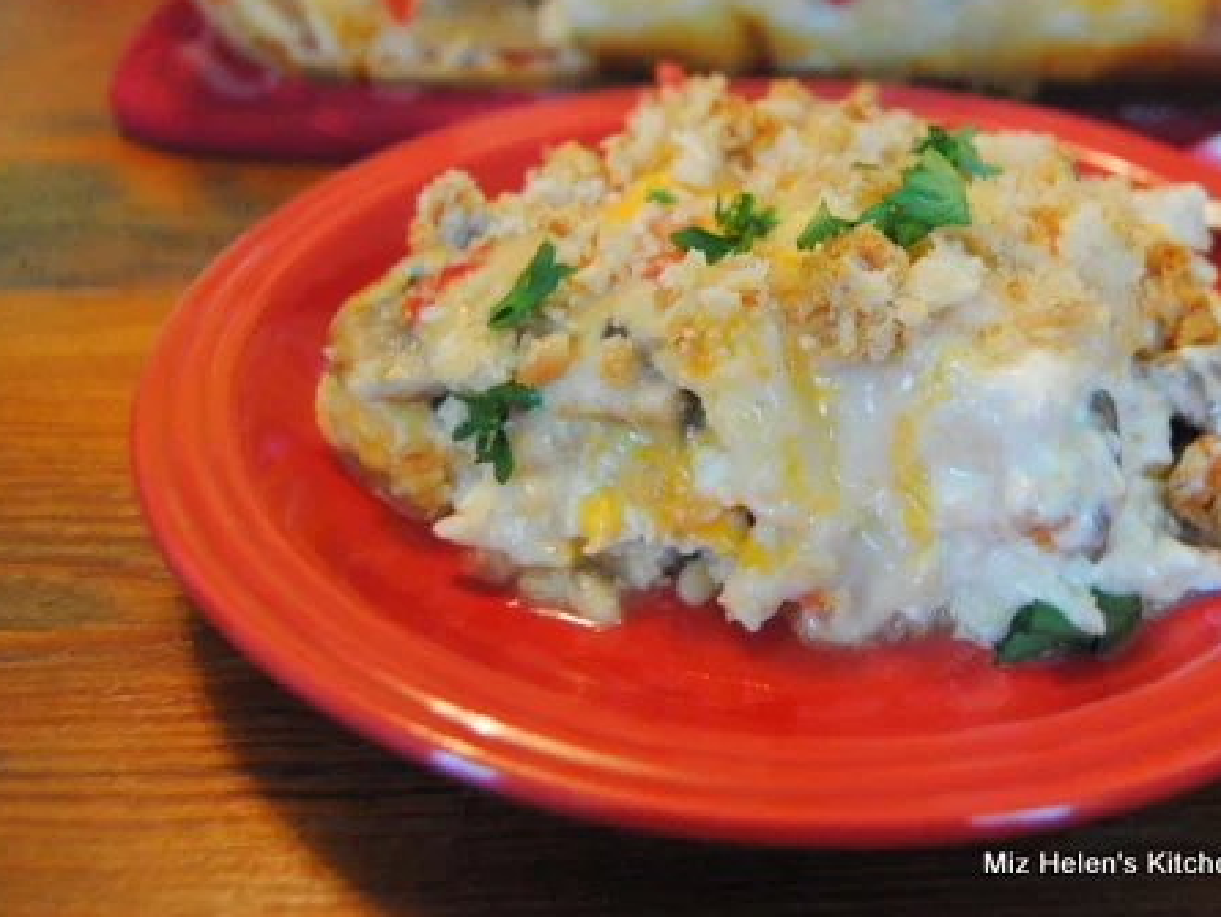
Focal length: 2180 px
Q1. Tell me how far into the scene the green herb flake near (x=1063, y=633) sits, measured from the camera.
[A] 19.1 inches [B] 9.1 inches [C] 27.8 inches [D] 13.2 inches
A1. [D] 13.2 inches

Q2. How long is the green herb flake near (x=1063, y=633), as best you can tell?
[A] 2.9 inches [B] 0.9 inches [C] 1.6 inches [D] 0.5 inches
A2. [B] 0.9 inches

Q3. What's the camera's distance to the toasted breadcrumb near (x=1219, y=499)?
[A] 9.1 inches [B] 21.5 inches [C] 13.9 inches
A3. [C] 13.9 inches

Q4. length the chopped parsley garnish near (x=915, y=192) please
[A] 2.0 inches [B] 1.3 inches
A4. [B] 1.3 inches

